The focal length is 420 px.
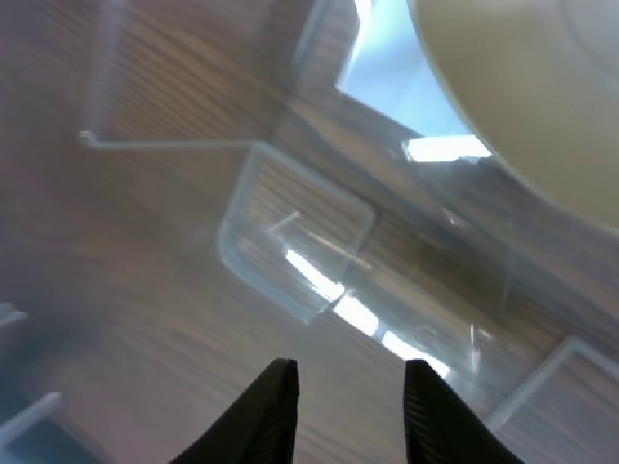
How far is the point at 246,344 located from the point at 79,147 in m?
0.167

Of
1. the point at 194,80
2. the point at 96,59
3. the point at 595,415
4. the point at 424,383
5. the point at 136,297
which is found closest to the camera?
the point at 424,383

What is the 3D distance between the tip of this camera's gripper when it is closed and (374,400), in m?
0.157

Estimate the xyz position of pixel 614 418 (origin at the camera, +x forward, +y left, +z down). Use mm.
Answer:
(178, -139, 85)

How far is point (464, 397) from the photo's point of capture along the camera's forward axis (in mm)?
209

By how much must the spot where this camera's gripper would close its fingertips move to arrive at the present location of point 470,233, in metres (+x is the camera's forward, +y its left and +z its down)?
(0.089, -0.065, -0.034)

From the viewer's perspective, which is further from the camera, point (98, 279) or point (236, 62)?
point (98, 279)

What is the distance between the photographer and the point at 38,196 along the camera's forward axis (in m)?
0.316

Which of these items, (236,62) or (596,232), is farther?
(236,62)

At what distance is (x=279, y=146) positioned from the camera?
0.215 metres

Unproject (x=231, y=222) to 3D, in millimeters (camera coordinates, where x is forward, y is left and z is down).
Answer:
(243, 44, -6)

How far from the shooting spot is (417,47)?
171 millimetres

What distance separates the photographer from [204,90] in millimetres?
226

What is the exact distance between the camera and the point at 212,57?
0.218 metres

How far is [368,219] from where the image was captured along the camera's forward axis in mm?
204

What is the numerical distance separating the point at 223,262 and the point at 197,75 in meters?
0.105

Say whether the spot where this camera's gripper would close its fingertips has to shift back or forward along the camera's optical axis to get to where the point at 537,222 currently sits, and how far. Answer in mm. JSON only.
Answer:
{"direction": "forward", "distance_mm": 75}

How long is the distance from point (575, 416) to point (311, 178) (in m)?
0.171

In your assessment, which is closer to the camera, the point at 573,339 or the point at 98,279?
the point at 573,339

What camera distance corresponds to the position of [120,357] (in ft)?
1.082

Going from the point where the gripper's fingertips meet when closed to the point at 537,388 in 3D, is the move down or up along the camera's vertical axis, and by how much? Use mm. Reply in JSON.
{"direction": "down", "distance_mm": 40}

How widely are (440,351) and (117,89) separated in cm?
23.2

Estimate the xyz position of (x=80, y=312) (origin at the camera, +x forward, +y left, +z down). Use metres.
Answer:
(0.333, 0.174, 0.062)

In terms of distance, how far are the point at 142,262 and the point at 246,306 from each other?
83 millimetres

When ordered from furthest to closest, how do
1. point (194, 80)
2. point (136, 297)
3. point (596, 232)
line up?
point (136, 297)
point (194, 80)
point (596, 232)

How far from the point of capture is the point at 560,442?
193 mm

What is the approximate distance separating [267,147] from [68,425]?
0.340 metres
